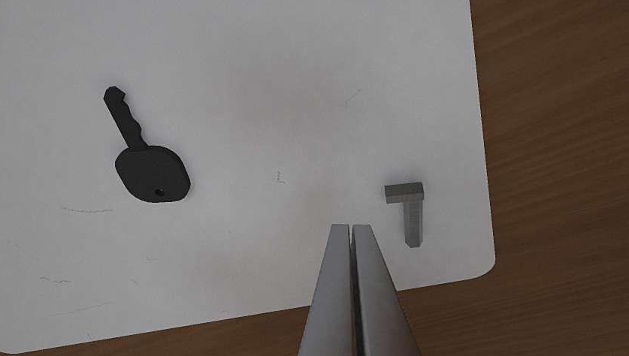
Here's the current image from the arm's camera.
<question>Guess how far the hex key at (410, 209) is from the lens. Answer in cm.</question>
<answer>14.9cm</answer>
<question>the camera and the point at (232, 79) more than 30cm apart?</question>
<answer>No</answer>
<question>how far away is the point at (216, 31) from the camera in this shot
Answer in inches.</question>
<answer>4.5in</answer>
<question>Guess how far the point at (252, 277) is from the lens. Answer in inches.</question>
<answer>7.6in</answer>
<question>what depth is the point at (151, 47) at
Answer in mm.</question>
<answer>119mm</answer>
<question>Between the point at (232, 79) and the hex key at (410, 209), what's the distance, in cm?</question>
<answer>8.3cm</answer>
